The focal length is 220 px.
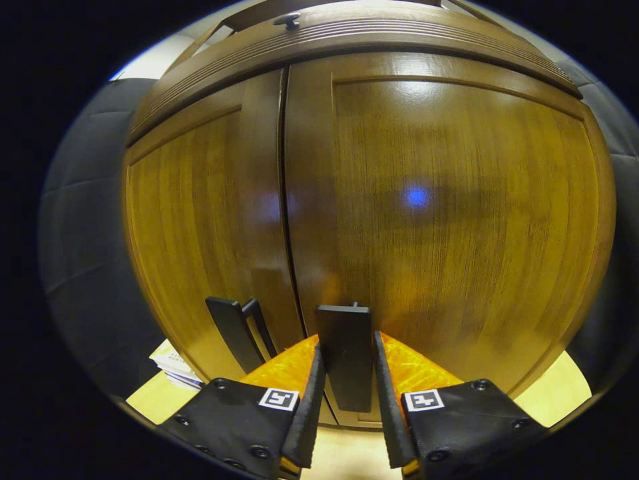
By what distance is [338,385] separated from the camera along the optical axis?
0.426ft

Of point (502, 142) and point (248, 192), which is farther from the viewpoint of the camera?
point (248, 192)

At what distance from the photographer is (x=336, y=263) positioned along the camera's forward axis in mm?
140

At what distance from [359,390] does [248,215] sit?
0.573 ft

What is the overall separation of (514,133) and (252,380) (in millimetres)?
221

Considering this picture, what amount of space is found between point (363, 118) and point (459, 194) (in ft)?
0.25

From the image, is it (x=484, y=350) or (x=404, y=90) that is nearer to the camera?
(x=404, y=90)

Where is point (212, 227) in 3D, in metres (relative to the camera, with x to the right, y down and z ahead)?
(-0.090, -0.013, 0.163)

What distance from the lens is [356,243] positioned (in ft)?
0.43

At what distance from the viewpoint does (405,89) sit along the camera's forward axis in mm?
91

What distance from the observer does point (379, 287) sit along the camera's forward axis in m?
0.14

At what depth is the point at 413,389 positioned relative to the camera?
64 millimetres

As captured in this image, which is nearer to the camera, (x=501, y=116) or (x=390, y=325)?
(x=501, y=116)

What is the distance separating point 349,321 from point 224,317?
0.09 m

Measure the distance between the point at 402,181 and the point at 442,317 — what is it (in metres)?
0.12

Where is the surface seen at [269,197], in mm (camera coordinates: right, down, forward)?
(-34, -32, 137)

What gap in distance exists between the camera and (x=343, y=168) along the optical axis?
119mm

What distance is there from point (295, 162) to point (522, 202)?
151mm

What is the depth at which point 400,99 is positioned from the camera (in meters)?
0.10

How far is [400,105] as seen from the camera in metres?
0.10

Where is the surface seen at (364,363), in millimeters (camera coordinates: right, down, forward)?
(27, 93, 119)
